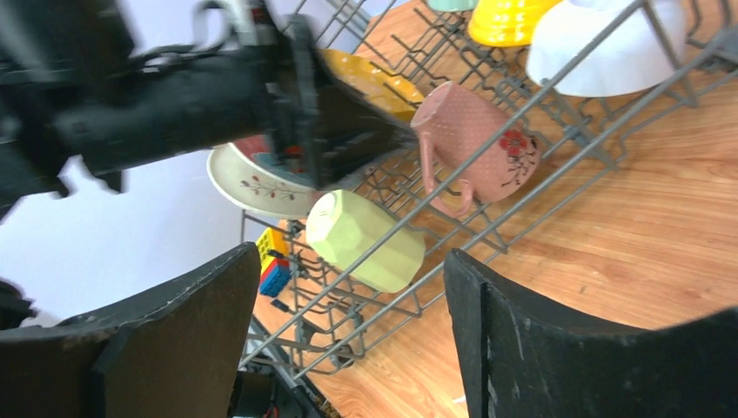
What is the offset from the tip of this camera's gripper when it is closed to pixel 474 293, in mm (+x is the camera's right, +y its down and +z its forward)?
(37, 6, -45)

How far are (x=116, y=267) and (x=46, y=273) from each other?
0.333 ft

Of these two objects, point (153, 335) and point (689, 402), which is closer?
point (689, 402)

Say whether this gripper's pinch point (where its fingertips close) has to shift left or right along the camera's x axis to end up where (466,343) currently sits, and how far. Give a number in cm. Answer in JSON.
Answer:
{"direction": "right", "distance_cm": 3.7}

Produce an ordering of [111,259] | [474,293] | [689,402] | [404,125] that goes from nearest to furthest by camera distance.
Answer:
[689,402] → [474,293] → [404,125] → [111,259]

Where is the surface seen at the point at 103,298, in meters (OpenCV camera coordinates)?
(-0.494, 0.173, 0.699)

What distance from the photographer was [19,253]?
0.621 meters

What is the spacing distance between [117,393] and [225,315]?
0.157 ft

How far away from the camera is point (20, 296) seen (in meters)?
0.373

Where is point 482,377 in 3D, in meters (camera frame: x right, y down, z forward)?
(0.031, 0.045, 0.099)

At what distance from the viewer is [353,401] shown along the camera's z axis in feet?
1.497

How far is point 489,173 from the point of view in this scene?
333 millimetres

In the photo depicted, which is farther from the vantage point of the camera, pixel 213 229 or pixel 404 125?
pixel 213 229

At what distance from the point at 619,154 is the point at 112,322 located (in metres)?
0.391

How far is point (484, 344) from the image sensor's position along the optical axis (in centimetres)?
9.6

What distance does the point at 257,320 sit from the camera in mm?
718

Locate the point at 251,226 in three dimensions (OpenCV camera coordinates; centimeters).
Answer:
(-25.3, 4.5, 83.4)

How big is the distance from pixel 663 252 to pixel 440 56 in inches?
17.20

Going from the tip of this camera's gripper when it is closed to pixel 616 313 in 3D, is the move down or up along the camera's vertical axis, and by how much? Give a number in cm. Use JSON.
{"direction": "down", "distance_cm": 6.6}

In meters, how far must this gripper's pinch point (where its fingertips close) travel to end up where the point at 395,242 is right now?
0.233

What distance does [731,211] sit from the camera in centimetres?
26.4

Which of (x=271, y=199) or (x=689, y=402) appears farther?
(x=271, y=199)

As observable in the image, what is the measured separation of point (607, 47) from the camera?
0.262m

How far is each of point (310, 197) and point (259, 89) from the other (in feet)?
1.094

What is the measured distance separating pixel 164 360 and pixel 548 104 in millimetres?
430

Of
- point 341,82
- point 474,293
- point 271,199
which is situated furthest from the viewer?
point 271,199

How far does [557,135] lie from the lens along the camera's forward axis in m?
0.390
